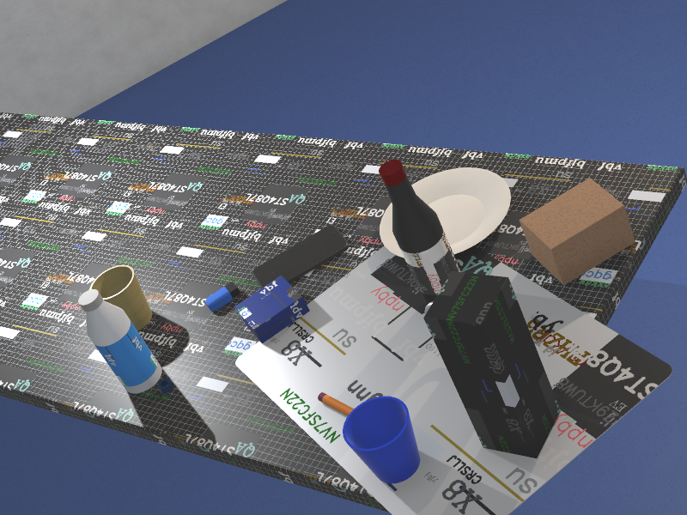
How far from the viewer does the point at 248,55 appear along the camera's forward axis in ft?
12.973

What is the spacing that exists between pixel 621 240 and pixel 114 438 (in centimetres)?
155.6

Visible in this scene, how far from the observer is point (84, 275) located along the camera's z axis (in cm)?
204.6

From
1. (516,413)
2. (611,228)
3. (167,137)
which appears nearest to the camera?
(516,413)

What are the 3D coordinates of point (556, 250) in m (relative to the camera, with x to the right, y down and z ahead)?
(0.266, -0.009, 1.587)

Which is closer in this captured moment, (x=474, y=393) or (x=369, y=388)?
(x=474, y=393)

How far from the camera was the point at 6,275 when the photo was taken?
2133 mm

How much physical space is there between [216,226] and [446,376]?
58.0 cm

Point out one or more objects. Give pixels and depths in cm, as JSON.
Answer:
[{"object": "bottle", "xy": [119, 343], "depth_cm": 171.9}, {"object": "plug", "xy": [222, 297], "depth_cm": 184.2}]

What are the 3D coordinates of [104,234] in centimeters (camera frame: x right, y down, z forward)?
(-39.9, -3.8, 211.6)

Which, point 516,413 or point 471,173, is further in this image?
point 471,173

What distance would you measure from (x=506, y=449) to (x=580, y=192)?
0.382m

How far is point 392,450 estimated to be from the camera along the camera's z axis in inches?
56.37

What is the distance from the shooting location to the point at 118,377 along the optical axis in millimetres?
1767

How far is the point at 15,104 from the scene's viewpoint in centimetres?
398.0

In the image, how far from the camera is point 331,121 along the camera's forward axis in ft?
11.452

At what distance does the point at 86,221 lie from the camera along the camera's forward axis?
2.170 meters

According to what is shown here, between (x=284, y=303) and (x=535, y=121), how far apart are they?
5.085ft
